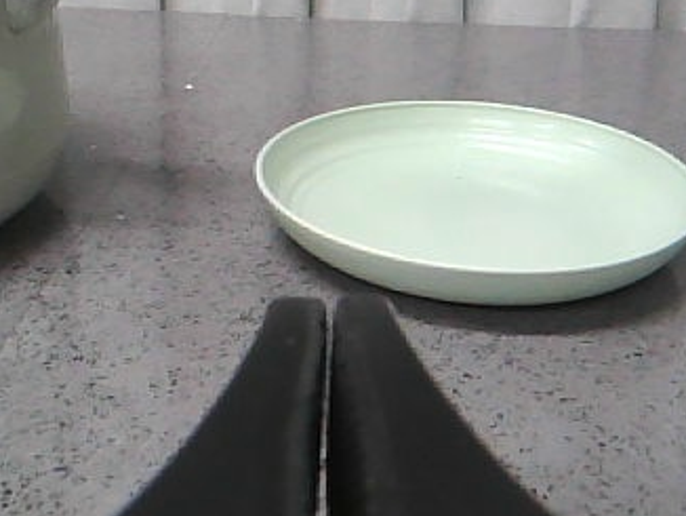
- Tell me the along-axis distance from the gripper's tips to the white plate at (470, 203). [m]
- 0.335 m
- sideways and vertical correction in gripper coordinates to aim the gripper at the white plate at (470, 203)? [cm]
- right by 6.7 cm / down by 14.2 cm
